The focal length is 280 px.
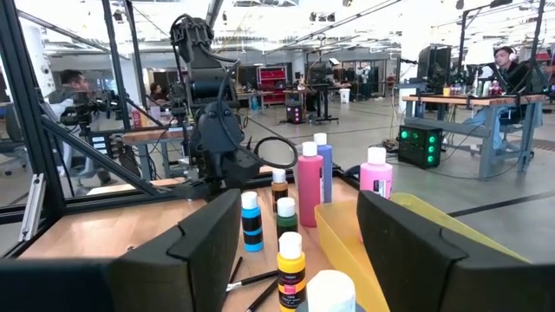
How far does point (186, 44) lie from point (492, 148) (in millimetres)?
3453

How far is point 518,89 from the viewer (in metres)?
2.96

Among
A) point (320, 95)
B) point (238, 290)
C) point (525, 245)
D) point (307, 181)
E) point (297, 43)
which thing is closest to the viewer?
point (238, 290)

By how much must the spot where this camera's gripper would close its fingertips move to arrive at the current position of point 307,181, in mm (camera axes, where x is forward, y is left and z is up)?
(419, -48, -33)

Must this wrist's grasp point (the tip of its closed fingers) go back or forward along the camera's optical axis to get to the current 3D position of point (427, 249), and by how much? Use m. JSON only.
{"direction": "back", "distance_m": 0.044}

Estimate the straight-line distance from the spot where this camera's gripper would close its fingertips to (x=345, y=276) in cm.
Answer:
8.4

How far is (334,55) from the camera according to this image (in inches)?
212.95

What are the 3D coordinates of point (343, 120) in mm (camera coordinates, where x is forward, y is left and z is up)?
(5497, -1319, 645)

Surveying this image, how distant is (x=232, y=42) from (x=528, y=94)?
4.29 meters

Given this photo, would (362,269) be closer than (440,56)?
Yes

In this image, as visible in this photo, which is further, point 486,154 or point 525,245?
point 486,154

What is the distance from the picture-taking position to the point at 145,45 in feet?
15.28

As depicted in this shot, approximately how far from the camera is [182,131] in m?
1.93

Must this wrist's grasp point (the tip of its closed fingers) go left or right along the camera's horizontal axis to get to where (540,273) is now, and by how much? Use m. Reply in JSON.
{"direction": "right", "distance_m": 0.028}

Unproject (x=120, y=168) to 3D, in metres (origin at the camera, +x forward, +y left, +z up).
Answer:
(0.673, 0.375, -0.035)

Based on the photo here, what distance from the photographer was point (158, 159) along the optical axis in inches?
110.38

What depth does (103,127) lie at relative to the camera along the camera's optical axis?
2.06 meters

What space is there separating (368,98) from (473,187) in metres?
3.30

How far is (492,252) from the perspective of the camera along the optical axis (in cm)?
6.2

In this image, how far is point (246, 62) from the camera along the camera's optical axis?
206.79 inches

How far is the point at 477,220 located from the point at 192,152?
2.32 metres

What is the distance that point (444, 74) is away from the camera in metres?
3.48

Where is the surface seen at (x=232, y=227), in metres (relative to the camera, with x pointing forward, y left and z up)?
(0.092, 0.014, -0.024)

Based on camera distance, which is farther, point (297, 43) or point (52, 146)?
point (297, 43)

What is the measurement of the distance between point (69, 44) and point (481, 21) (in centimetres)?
591.1

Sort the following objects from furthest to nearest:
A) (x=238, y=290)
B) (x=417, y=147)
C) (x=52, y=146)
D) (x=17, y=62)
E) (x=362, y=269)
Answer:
1. (x=417, y=147)
2. (x=52, y=146)
3. (x=17, y=62)
4. (x=238, y=290)
5. (x=362, y=269)

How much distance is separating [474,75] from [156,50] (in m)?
4.58
